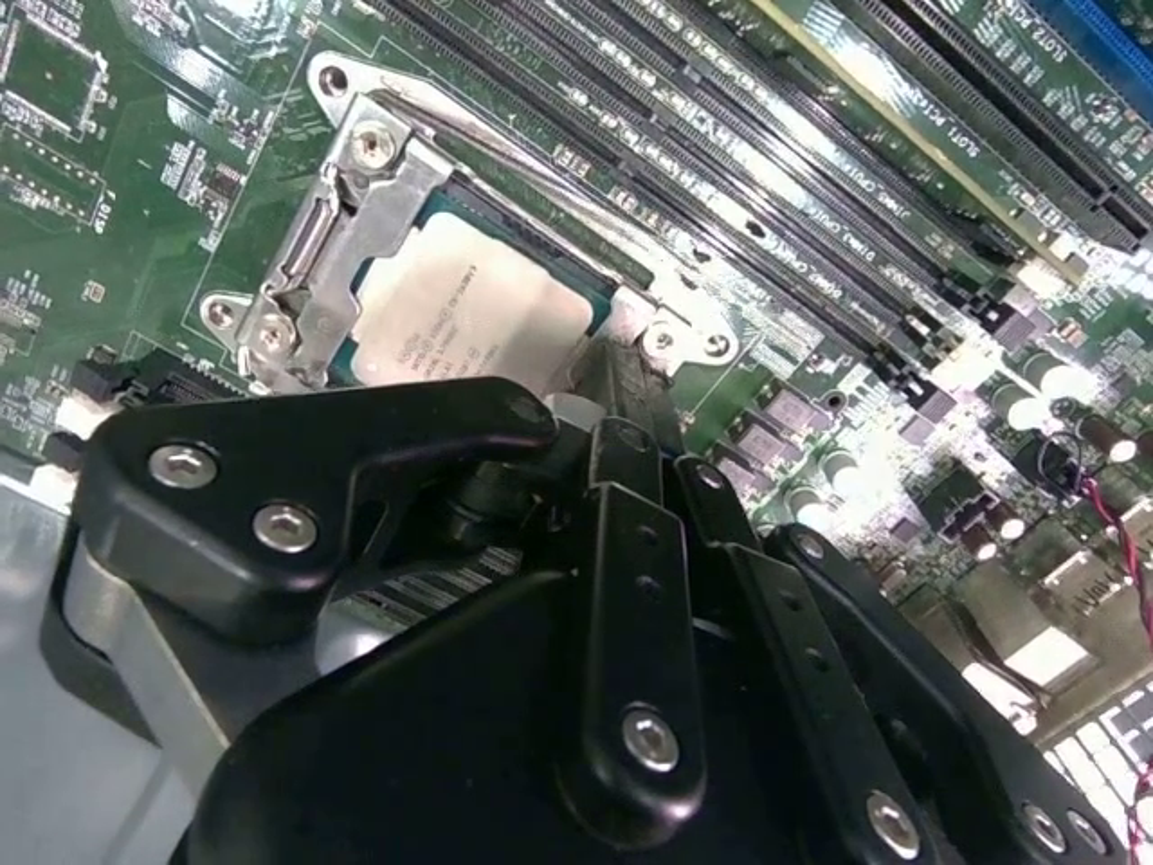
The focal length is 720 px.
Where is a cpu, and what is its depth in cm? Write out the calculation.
Pixel: (472, 316)
Opposite edges: (369, 273), (548, 384)
Apparent size = √((548 - 369)² + (384 - 273)²) = 211 px
Actual size ≈ 4.4 cm
Depth = focal length × actual size / apparent size = 720 × 4.4 / 211 = 15.0 cm
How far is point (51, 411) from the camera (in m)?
0.170
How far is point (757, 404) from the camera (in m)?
0.167
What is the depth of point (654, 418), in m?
0.144
